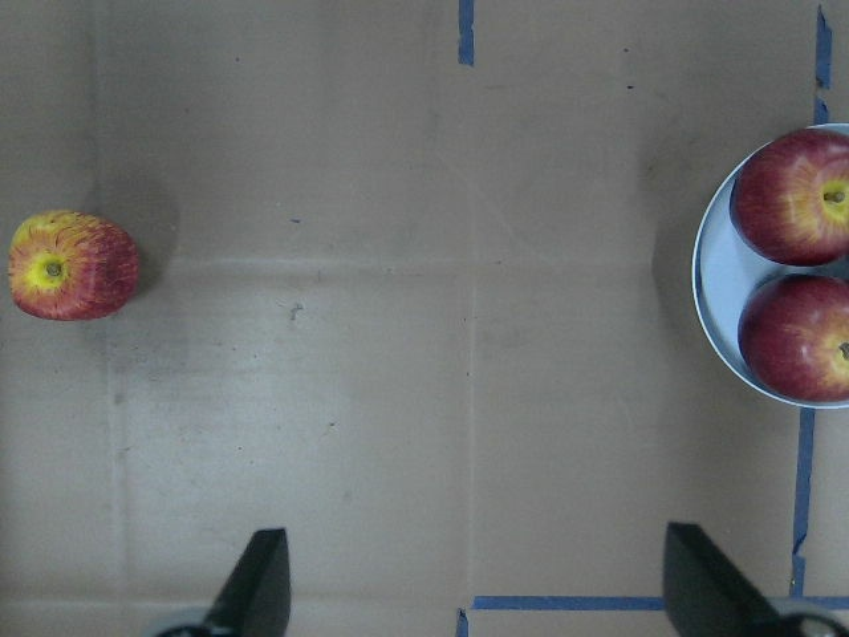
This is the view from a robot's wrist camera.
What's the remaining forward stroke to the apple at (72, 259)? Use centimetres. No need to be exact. about 21 centimetres
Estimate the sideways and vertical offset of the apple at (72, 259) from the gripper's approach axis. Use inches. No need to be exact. left by 9 inches / up by 3 inches
